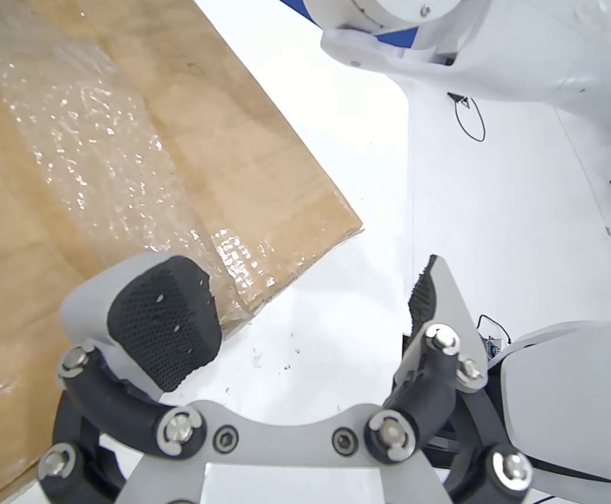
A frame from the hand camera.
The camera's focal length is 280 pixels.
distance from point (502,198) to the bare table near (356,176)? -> About 224.9 cm, straight-line.
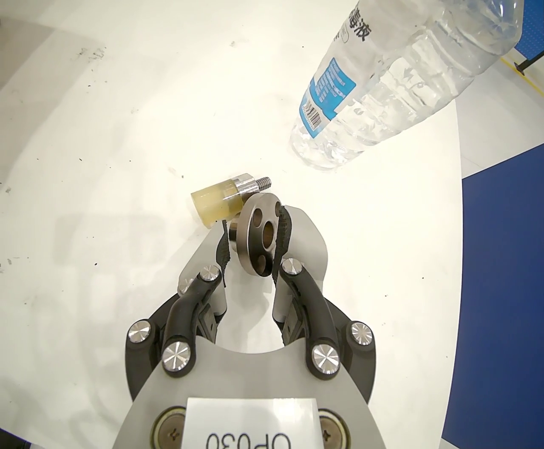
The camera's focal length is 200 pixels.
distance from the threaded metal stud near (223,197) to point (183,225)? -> About 4.3 cm, straight-line.
